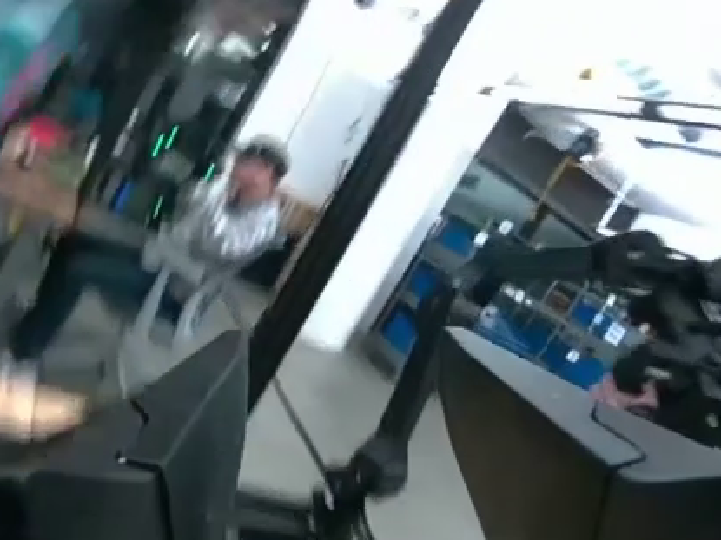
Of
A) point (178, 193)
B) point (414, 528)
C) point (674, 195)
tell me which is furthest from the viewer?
point (674, 195)

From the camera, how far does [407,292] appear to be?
5.150m

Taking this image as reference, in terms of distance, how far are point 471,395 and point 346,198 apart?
1.822 feet

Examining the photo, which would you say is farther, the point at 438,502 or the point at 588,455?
the point at 438,502

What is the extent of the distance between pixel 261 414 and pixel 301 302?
2.681 metres

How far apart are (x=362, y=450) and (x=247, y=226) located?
156.5 cm

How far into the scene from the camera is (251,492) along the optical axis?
799 millimetres

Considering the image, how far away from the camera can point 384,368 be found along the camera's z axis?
16.452 feet

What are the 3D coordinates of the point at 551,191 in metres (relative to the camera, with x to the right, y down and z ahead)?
(1.800, -0.749, 5.560)

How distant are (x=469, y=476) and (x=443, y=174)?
15.118ft

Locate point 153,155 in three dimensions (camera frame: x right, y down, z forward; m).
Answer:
(-0.860, -0.476, 2.249)

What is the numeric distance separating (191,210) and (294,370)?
80.90 inches

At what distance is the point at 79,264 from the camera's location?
2.126m

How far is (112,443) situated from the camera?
0.060m

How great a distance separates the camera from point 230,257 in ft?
7.379

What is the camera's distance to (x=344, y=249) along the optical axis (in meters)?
0.651

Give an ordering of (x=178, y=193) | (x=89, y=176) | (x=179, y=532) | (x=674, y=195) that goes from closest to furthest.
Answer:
(x=179, y=532) → (x=89, y=176) → (x=178, y=193) → (x=674, y=195)

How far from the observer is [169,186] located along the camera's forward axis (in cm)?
218.9

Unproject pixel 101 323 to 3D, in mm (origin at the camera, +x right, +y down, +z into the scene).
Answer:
(-1142, 238, 2376)

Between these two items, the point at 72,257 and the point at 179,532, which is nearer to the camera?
the point at 179,532

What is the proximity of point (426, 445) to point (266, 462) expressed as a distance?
171.2 centimetres

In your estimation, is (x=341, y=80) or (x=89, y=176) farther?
(x=341, y=80)

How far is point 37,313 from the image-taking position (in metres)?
2.186
